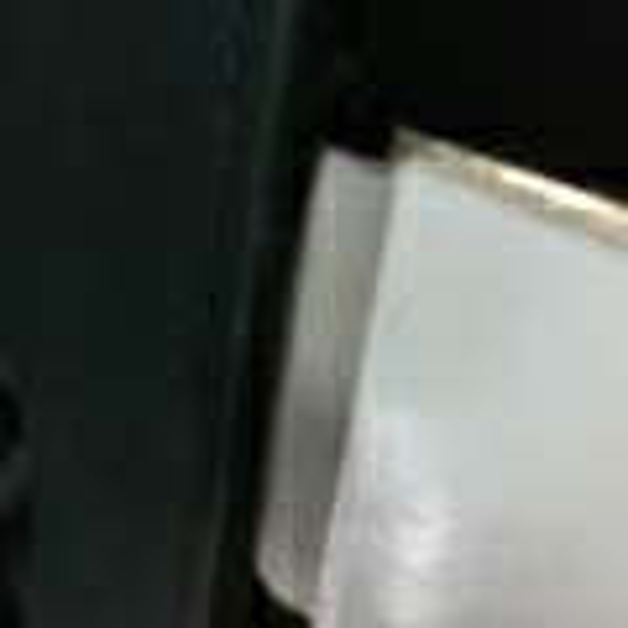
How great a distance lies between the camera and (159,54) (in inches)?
2.88

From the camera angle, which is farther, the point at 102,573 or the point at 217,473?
the point at 102,573

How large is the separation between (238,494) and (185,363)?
1.3 cm

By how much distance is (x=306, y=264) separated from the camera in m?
0.063

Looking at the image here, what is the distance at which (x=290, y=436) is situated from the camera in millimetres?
68

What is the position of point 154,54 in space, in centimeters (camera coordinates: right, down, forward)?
(-1.7, -2.6, 7.4)

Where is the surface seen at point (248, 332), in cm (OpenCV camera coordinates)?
(-0.8, -0.1, 6.6)

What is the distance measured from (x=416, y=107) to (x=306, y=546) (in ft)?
0.126

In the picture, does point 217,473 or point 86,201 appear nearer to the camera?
point 217,473

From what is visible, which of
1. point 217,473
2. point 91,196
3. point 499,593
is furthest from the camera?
point 91,196

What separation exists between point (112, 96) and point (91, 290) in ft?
0.082

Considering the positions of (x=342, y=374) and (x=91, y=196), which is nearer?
(x=342, y=374)

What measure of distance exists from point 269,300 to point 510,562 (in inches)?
1.10

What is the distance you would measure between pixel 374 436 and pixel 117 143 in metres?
0.048

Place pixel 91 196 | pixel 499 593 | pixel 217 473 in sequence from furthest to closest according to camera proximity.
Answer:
1. pixel 91 196
2. pixel 217 473
3. pixel 499 593

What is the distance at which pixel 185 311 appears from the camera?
0.074 m

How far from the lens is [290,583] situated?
0.073m

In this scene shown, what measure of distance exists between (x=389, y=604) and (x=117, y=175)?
54 millimetres

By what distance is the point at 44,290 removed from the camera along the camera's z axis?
12.2 centimetres

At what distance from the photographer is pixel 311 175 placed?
60 millimetres

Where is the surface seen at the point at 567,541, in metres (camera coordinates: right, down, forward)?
(0.013, 0.012, 0.047)

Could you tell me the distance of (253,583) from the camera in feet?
0.259

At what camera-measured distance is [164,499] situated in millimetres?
84
